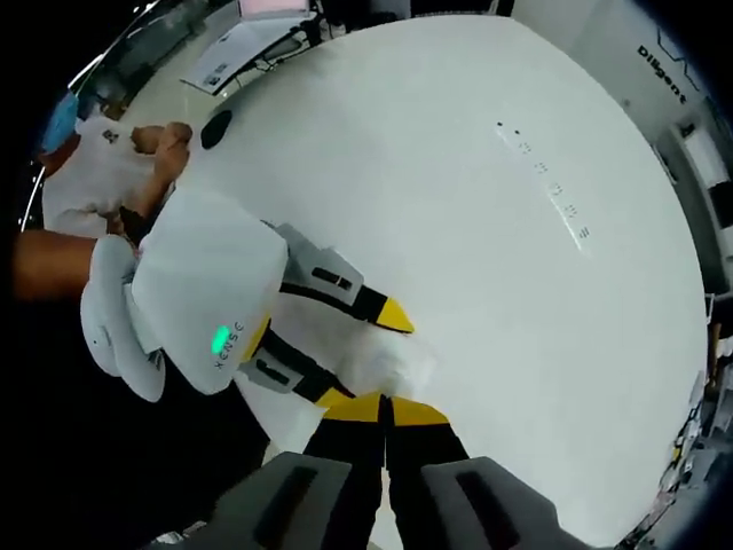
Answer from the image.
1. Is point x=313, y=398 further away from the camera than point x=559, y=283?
Nope
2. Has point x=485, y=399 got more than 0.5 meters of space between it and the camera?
Nope
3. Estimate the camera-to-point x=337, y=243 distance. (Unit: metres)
Approximately 0.319 meters
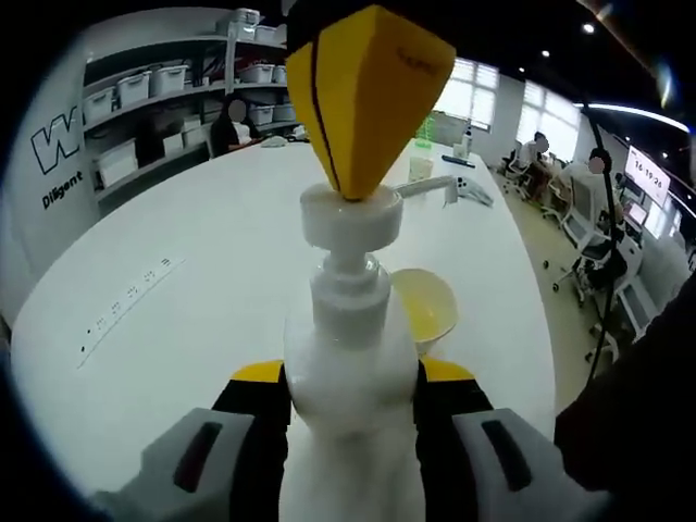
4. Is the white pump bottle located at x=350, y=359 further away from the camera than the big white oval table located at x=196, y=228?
Nope
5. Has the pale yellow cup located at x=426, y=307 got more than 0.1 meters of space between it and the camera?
Yep
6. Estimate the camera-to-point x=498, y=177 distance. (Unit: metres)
Approximately 4.132 meters
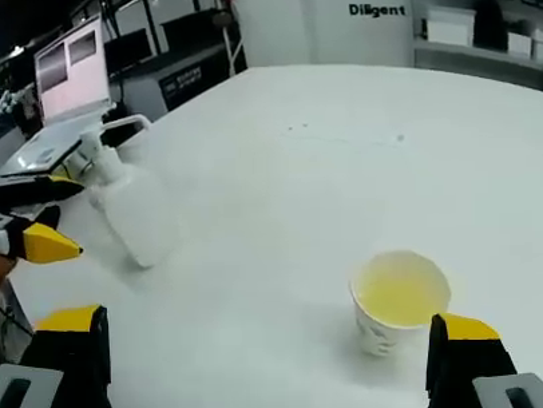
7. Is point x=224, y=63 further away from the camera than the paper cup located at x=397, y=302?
Yep
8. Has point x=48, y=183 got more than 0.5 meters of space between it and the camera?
Nope
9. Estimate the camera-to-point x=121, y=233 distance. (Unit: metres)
Approximately 0.307 meters
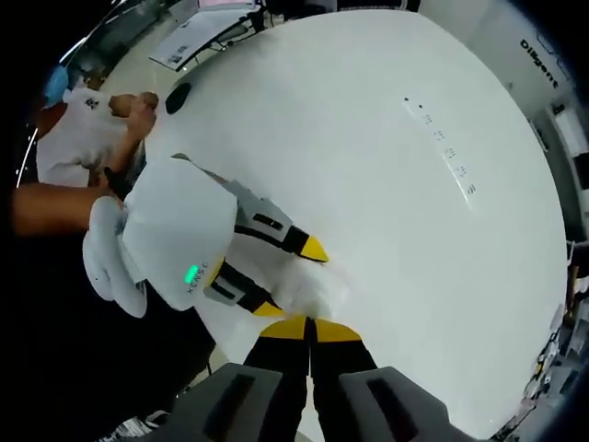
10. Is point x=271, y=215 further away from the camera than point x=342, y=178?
Nope
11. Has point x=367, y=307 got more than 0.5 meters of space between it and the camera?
Nope
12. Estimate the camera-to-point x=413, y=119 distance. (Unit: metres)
Approximately 0.308 meters
